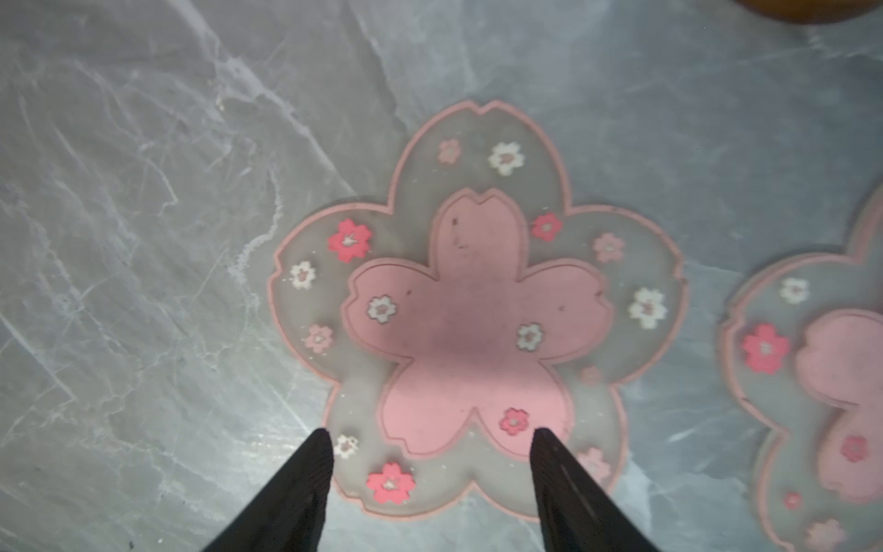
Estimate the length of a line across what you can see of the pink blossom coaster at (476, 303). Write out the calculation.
True size ≈ 13.1 cm
Edges: (377, 204), (591, 473)
Size in pixels = √((591 − 377)² + (473 − 204)²) = 344 px
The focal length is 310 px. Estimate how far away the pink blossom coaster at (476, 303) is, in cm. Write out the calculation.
Distance = focal length × true size ÷ size in pixels = 310 × 13.1 ÷ 344 = 11.8 cm
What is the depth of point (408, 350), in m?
0.12
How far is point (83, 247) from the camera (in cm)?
11.8
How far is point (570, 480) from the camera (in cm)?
7.0
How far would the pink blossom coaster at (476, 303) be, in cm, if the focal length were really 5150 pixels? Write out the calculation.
Distance = focal length × true size ÷ size in pixels = 5150 × 13.1 ÷ 344 = 196.1 cm
